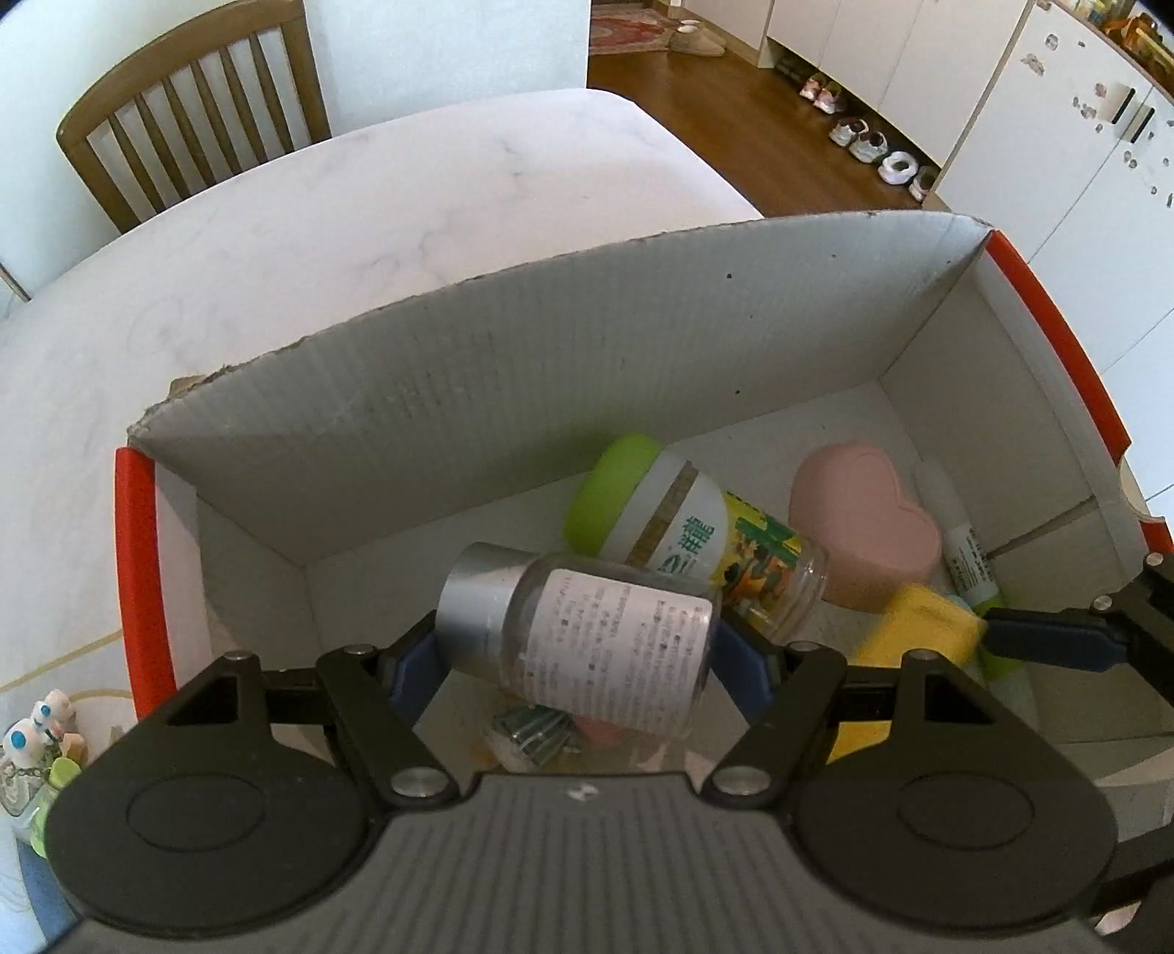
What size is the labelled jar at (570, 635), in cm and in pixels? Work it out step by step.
Actual size ≈ 6.3 cm
Opposite edges: (437, 609), (708, 663)
Apparent size = sqrt((708 - 437)^2 + (663 - 609)^2) = 276 px
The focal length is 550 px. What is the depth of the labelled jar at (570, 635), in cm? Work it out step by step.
Depth = focal length * actual size / apparent size = 550 * 6.3 / 276 = 12.6 cm
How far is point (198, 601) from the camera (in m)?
0.103
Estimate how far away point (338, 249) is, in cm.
25.9
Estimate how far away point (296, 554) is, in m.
0.180
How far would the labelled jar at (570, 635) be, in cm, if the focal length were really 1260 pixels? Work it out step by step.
Depth = focal length * actual size / apparent size = 1260 * 6.3 / 276 = 28.8 cm
